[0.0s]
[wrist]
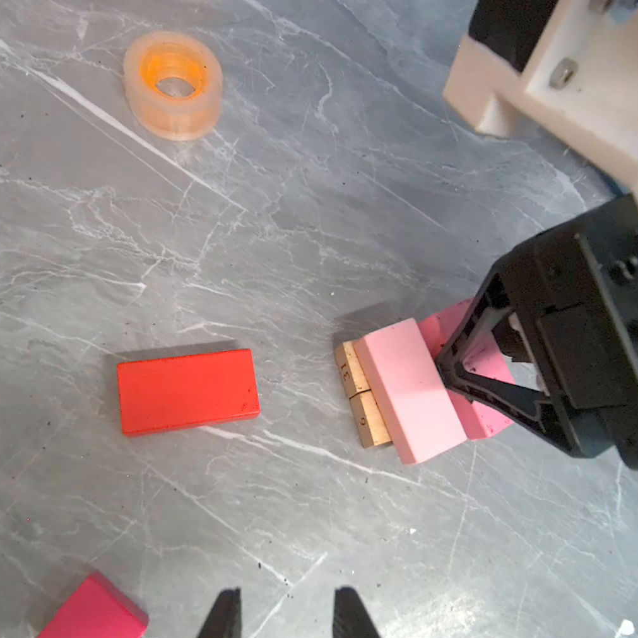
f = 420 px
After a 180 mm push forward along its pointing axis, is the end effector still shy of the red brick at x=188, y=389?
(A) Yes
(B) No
B
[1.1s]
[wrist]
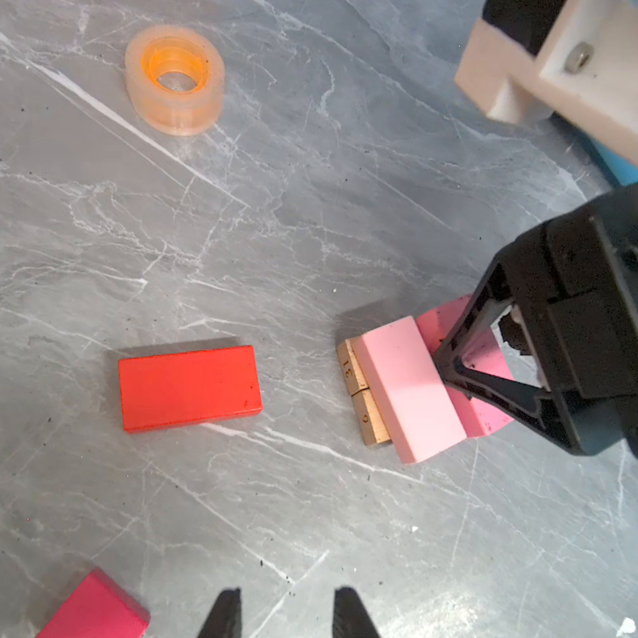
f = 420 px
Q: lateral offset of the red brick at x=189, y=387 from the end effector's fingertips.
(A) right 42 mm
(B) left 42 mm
B
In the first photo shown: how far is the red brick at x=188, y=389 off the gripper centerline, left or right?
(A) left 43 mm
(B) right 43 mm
A
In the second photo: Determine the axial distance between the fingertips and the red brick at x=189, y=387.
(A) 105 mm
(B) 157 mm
A
